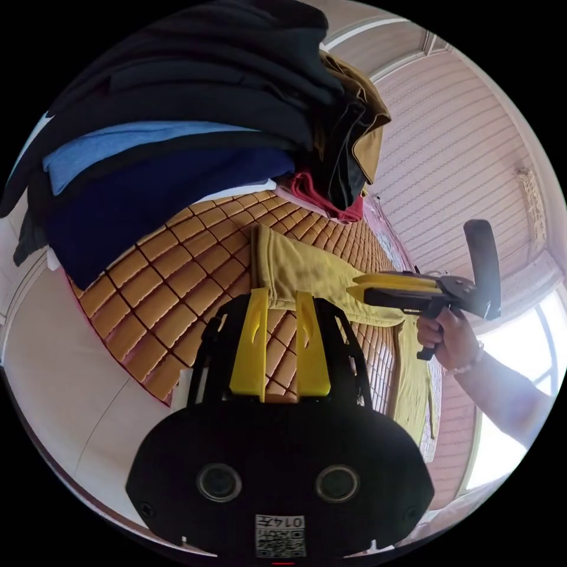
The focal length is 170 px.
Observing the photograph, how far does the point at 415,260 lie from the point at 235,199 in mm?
2311

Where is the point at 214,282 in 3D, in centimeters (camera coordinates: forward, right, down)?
(18.1, -8.3, -0.9)

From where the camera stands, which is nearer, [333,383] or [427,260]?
[333,383]

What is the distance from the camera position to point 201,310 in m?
0.160

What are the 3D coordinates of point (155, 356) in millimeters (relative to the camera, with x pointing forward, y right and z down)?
(116, -119, 60)

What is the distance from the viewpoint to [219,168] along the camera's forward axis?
145 millimetres

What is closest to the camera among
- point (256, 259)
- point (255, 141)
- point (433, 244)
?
point (255, 141)

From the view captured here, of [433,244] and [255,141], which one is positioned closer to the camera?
[255,141]

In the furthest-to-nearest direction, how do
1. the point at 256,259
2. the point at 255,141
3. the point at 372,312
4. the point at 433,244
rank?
the point at 433,244 → the point at 372,312 → the point at 256,259 → the point at 255,141

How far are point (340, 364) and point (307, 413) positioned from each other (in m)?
0.030

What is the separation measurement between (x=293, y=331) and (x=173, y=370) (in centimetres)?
15.1

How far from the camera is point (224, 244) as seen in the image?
0.208 meters

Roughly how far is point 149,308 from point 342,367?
6.63 inches

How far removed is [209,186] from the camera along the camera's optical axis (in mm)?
152

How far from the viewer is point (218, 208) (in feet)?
0.727

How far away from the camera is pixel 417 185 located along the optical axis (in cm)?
124.1

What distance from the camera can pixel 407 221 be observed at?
1.543 metres

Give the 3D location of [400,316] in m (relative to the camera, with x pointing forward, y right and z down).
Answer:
(0.447, 0.358, 0.083)

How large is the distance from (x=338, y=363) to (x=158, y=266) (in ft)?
0.608

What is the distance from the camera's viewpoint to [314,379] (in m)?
0.065

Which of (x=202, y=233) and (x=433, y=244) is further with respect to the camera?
(x=433, y=244)

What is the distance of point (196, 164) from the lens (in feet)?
0.415

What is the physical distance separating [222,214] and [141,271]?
142mm
